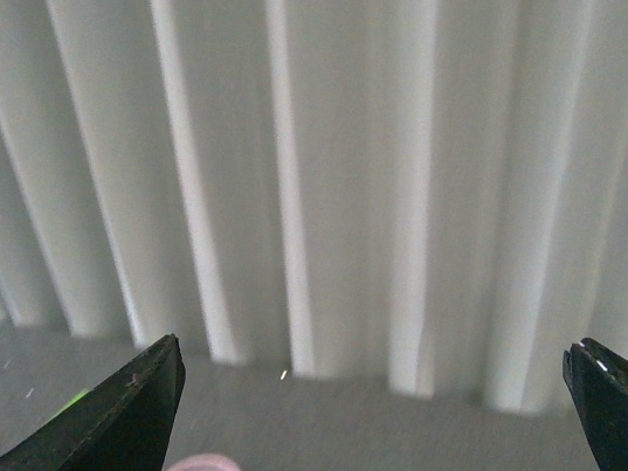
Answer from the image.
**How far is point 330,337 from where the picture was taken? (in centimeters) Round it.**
I'd say 69 cm.

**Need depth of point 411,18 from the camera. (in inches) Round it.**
That's 19 in.

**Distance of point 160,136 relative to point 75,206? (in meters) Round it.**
Around 0.20 m.

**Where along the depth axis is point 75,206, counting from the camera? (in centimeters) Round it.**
73 cm, roughly.

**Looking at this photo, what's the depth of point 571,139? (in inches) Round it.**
The camera is 19 in from point 571,139.

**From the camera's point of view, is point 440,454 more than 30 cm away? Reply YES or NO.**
YES

